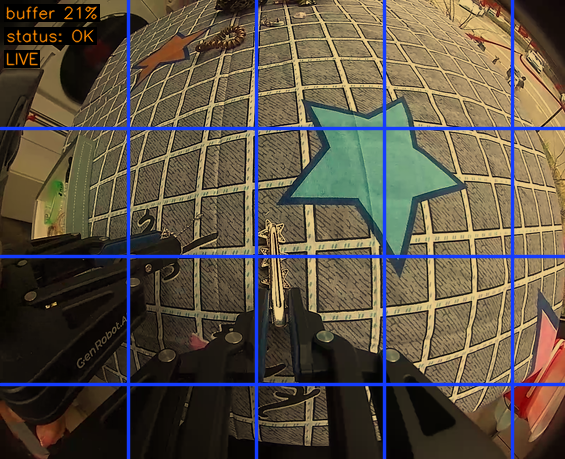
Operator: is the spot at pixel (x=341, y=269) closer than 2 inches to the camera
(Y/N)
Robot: N
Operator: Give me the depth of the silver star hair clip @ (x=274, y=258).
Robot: 5 inches
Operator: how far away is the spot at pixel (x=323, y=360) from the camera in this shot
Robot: 3 inches
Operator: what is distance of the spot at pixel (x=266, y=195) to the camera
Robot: 6 inches
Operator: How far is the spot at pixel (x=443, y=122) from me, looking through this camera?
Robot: 5 inches
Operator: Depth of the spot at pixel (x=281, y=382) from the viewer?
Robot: 5 inches
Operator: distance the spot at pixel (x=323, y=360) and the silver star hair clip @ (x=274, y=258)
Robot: 3 inches
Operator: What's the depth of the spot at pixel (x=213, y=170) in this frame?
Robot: 6 inches
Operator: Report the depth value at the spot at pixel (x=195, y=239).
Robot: 6 inches
